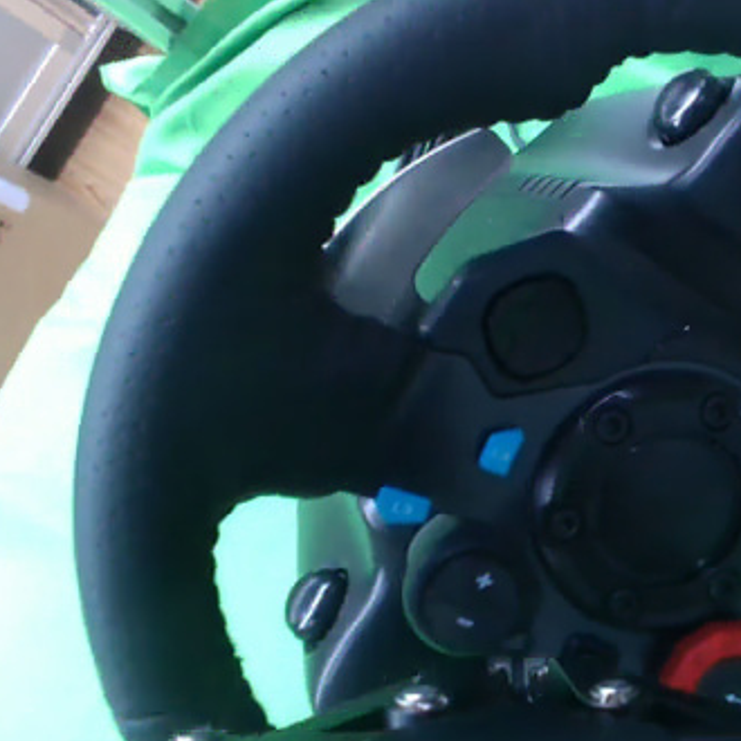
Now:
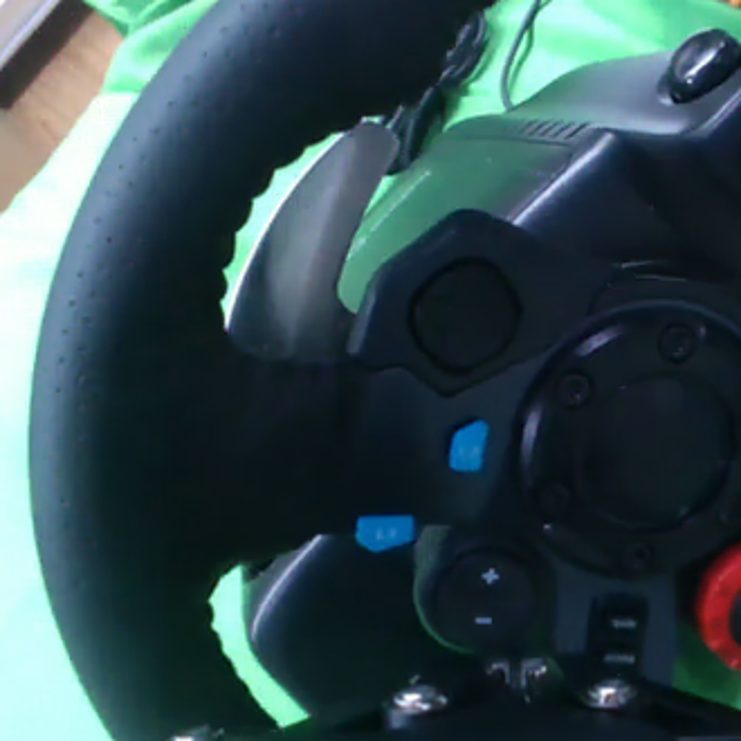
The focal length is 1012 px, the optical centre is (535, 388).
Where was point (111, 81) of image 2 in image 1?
[142, 160]
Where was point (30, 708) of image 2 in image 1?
out of view
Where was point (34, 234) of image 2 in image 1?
[79, 328]
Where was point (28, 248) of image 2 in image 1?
[74, 342]
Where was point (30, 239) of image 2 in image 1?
[75, 333]
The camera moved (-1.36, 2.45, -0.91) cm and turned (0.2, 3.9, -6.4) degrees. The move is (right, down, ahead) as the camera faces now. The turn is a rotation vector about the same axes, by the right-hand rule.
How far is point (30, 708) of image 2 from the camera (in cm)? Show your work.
In image 1: out of view, so can't triangulate
Depth ≈ 51.0 cm
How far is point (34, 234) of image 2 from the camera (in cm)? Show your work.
In image 1: (79, 328)
Lens distortion: small
With the camera's turn undone = (79, 328) rotated by (-0.2, -3.9, 6.4) degrees = (3, 274)
Parallax in y = 274 - 234 = 40 px
Pixels from centre = 274 - 388 = -114 px
Depth = (focal length · move down - pixels from centre · move ahead) / parallax = (1012 · 2.45 - (-114) · (-0.91)) / 40 = (2479.4 - 103.74) / 40 = 2375.66 / 40 = 59.4 cm
